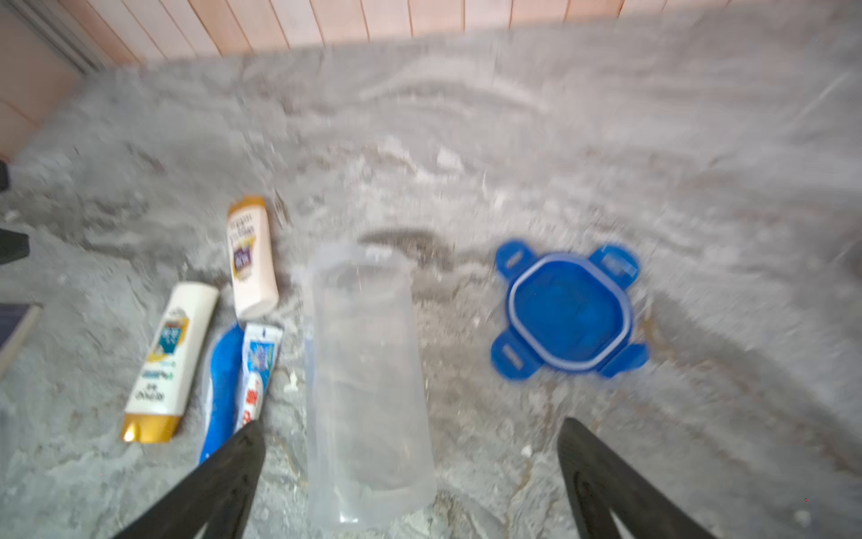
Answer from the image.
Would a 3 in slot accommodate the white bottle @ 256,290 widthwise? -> Yes
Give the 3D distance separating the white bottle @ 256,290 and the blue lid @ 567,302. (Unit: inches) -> Straight line: 10.3 in.
